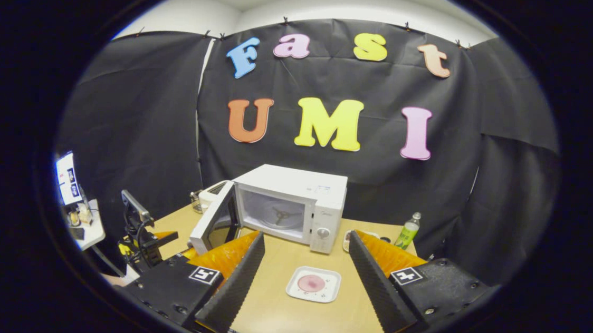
* **the plate at [327, 291] distance from viewpoint (millimeters):** 389
* **the spot at pixel [346, 237] observed depth (millimeters):** 676
* **the oven at [301, 196] depth estimate (millimeters):** 559
* **measured depth of the bottle at [409, 229] (millimeters):** 526
